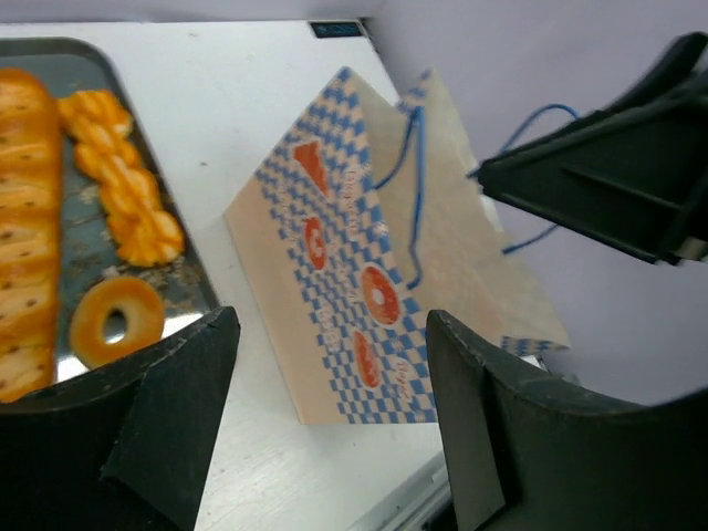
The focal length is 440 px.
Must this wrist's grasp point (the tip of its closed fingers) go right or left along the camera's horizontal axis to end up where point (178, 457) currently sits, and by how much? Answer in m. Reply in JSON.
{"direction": "left", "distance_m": 0.034}

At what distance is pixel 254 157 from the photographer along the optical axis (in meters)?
0.598

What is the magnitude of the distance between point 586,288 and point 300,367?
47.3 centimetres

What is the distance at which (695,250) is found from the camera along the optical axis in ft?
0.589

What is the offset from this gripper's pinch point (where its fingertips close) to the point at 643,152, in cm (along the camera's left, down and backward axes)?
(-13.0, -6.6, -3.1)

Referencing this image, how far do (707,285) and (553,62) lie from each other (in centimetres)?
36.3

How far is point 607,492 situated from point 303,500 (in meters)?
0.505

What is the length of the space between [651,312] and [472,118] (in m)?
0.403

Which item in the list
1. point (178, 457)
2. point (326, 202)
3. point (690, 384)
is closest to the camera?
point (178, 457)

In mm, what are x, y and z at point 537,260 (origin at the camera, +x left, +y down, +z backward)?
(-322, -15, -728)

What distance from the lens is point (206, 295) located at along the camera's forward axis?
0.503 metres

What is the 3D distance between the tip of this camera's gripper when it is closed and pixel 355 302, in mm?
221

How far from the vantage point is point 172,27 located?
600 millimetres

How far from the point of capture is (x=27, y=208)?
40.5cm

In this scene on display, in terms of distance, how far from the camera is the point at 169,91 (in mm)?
569

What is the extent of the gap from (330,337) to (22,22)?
0.519 meters

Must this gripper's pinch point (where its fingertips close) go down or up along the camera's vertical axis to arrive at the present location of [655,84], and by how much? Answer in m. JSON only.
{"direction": "up", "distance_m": 0.106}

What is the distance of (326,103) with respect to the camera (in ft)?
1.142

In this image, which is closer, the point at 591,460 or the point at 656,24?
the point at 591,460

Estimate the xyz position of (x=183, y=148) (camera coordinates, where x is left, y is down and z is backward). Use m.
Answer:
(0.208, -0.155, -0.553)

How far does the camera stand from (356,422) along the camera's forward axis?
416 millimetres

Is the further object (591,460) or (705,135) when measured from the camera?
(705,135)

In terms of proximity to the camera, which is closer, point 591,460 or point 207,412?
point 591,460

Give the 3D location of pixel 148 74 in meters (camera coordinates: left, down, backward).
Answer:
(0.257, -0.254, -0.561)

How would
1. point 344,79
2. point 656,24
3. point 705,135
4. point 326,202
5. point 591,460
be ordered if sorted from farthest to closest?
point 656,24 > point 326,202 > point 344,79 > point 705,135 > point 591,460

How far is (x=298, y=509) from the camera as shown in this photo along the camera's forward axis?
0.485 m

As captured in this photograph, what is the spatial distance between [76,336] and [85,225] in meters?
0.129
